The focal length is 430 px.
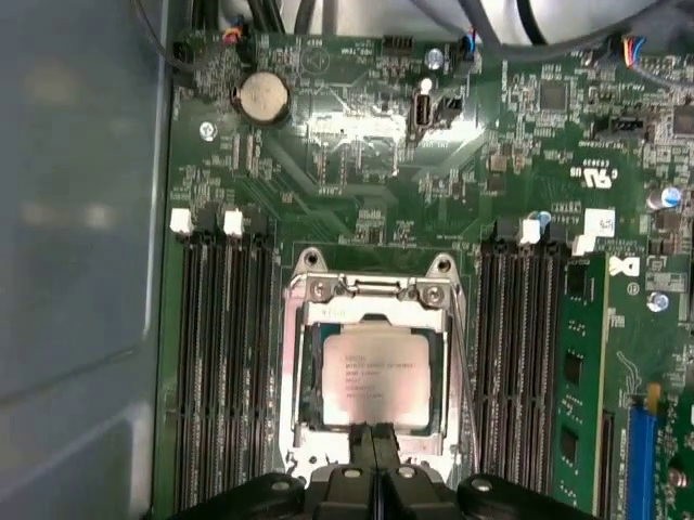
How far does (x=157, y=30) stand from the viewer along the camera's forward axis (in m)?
0.171

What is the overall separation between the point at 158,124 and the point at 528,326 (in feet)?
0.572

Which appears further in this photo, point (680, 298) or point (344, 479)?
point (680, 298)

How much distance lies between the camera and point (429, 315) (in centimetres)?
17.5

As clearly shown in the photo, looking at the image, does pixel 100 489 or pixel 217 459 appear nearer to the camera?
pixel 100 489

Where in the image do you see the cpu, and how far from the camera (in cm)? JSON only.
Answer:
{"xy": [377, 373], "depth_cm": 17.4}

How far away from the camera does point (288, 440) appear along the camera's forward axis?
0.180 meters

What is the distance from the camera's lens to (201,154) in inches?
7.16

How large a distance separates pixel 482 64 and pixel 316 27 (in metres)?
0.077

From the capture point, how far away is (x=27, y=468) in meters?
0.111

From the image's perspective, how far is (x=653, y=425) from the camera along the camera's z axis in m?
0.172

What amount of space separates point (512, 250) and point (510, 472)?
9.4 centimetres

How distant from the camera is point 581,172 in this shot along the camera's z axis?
0.183 m

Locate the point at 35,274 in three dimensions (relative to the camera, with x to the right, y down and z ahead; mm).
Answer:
(-80, 3, 110)

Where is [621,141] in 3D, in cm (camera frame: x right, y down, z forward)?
(11.9, -5.3, 18.3)

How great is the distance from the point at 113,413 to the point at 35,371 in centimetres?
4.7

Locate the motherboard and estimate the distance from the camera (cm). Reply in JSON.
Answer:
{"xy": [357, 183], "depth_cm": 18.2}

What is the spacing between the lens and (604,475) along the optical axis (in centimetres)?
18.1

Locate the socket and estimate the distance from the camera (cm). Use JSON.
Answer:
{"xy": [369, 289], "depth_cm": 17.6}
